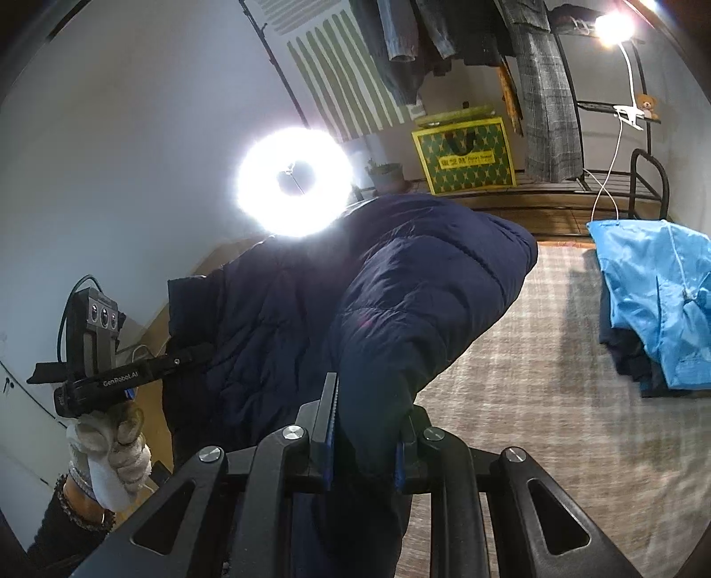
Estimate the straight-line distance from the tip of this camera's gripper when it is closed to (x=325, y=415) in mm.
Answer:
40

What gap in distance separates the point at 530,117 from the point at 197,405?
95.0 cm

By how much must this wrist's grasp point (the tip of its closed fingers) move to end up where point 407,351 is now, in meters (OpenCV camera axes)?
(0.018, -0.021, -0.027)

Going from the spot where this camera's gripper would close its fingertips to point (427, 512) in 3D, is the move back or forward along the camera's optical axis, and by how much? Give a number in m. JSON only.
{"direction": "forward", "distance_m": 0.118}

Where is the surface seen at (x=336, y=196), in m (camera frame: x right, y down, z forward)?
(-0.066, -0.345, 0.782)

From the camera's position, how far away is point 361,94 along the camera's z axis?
0.794 meters

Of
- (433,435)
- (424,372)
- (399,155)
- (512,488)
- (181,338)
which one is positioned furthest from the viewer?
(399,155)

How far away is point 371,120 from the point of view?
33.85 inches

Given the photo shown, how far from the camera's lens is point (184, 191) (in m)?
2.089

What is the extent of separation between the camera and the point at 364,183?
46.36 inches

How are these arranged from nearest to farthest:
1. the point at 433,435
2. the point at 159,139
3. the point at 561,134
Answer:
the point at 433,435 → the point at 561,134 → the point at 159,139

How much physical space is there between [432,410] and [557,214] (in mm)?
1163

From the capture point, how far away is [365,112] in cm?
84.2

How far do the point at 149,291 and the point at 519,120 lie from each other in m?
2.763

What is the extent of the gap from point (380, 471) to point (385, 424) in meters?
0.019

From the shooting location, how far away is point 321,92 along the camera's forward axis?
2.691 feet

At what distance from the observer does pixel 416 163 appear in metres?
1.028

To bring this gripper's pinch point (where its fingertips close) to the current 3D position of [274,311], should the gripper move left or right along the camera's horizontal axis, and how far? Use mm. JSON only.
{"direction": "left", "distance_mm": 69}

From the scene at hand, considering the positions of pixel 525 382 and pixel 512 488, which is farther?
pixel 525 382

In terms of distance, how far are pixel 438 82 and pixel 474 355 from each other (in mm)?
1047

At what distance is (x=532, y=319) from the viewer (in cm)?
36.7

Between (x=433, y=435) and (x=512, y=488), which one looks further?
(x=433, y=435)

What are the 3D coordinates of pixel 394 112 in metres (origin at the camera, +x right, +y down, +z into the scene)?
(0.136, -0.737, 0.823)

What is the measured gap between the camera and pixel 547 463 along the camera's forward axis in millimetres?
225

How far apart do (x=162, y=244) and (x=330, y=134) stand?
199.3 cm

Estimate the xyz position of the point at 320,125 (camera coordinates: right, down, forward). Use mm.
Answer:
(-156, -771, 953)
